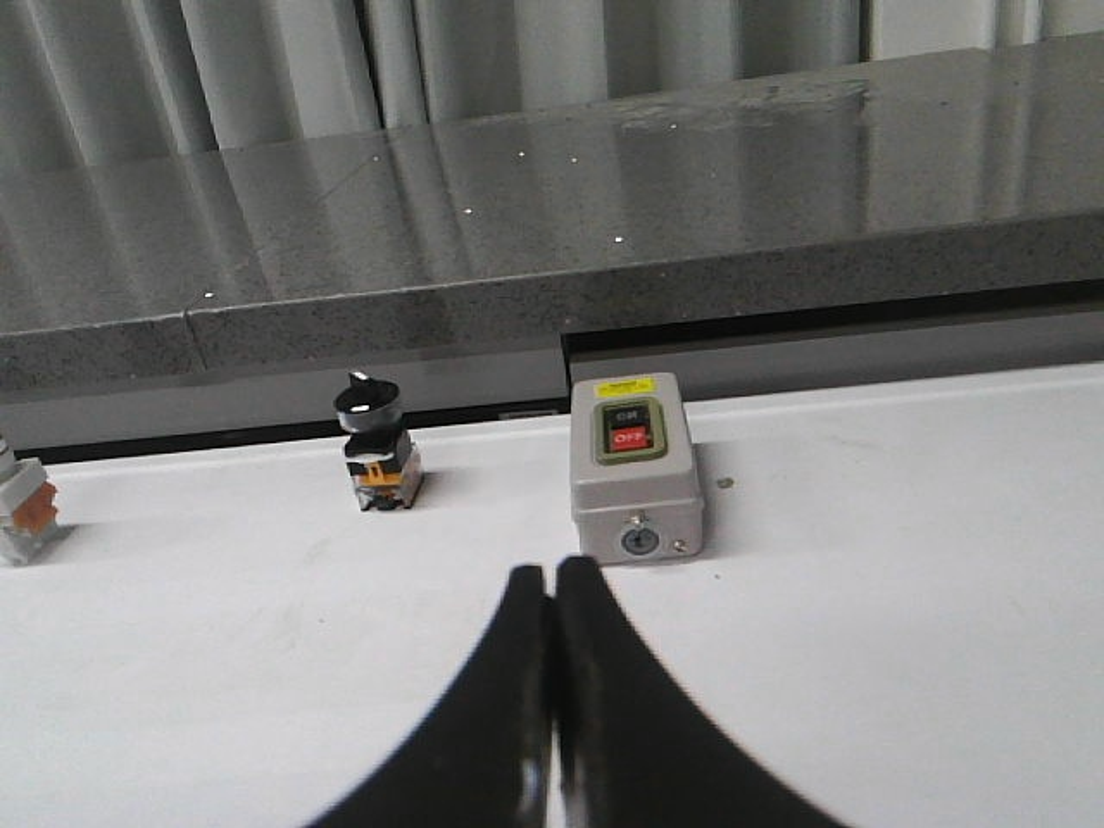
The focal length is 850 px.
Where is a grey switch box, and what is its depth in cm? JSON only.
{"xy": [639, 504], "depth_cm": 37.5}
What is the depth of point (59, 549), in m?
0.477
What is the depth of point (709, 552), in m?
0.394
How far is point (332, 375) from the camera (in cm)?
53.6
